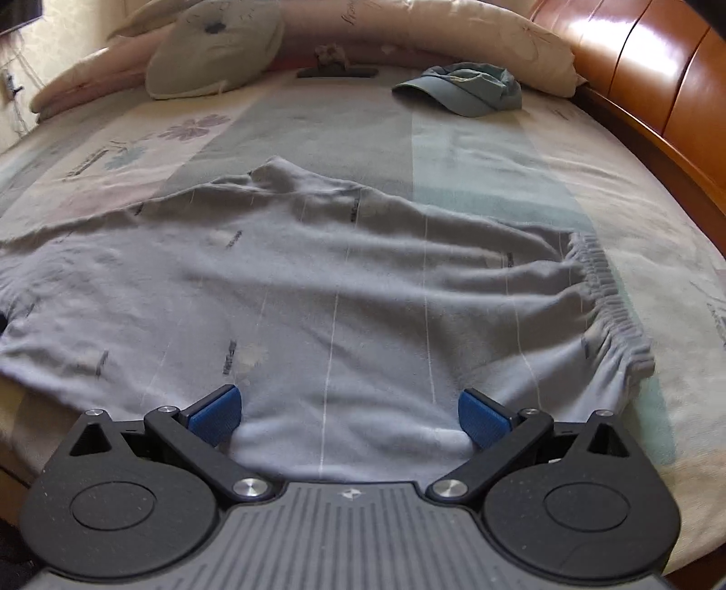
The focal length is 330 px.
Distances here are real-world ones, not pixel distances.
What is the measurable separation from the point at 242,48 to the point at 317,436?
0.695 metres

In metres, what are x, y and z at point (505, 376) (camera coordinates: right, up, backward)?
(0.078, -0.032, -0.155)

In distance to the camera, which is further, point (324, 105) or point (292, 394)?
point (324, 105)

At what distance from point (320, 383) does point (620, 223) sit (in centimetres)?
33.3

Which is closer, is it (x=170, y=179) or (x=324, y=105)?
(x=170, y=179)

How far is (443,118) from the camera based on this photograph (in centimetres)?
40.5

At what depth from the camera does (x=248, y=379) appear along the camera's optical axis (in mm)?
156

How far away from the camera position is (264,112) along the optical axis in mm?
408

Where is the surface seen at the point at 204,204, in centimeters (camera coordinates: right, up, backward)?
(-11.4, 8.4, -23.6)

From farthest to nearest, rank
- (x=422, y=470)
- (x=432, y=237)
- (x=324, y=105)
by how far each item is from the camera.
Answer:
(x=324, y=105)
(x=432, y=237)
(x=422, y=470)

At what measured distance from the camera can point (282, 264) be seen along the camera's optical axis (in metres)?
0.203

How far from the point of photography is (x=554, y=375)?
0.147 m

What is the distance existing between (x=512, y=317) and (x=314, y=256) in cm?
12.3

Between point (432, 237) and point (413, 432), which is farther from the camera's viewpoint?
point (432, 237)

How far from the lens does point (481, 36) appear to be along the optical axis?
54.1cm

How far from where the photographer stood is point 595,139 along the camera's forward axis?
0.449 metres

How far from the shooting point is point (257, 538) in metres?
0.044

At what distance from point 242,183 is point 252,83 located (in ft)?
1.570

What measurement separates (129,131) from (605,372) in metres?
0.674

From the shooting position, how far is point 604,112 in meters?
0.539

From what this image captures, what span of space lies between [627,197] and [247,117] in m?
0.517

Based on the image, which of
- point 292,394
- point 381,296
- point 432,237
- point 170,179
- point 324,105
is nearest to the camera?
point 292,394

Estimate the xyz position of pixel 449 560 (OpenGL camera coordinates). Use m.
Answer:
(0.015, -0.038, -0.039)
